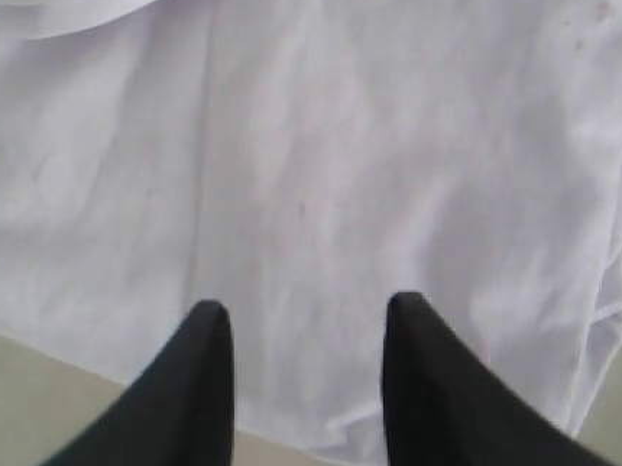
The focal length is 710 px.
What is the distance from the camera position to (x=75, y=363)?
0.231 metres

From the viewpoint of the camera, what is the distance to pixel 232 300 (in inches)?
7.91

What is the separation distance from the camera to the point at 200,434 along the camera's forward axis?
0.080 meters

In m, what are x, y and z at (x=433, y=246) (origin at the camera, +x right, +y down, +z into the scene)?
(0.031, 0.003, 0.183)

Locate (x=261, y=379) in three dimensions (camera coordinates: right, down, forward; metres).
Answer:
(-0.014, 0.041, 0.204)

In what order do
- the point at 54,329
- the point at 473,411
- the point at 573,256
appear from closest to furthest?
1. the point at 473,411
2. the point at 573,256
3. the point at 54,329

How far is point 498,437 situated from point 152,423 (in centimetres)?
3.8

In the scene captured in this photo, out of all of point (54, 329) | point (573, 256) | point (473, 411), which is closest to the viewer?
point (473, 411)

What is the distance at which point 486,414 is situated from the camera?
3.29 inches

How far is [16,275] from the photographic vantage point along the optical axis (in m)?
0.224

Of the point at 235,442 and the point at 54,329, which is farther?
the point at 54,329

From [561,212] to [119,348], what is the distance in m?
0.134

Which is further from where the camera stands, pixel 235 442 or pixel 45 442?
pixel 45 442

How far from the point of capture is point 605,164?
170 millimetres

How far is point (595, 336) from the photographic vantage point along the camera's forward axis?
19.2 centimetres

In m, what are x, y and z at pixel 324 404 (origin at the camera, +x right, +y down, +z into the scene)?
(0.004, 0.047, 0.205)

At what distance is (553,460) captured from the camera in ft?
0.243

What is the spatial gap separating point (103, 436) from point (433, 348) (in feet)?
0.143

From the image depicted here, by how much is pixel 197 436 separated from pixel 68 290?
15.5 centimetres

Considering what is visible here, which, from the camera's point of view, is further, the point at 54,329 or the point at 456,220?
the point at 54,329

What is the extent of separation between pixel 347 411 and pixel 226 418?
11.4cm

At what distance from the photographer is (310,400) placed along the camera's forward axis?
20.5 cm

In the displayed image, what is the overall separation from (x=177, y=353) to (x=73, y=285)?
0.134m
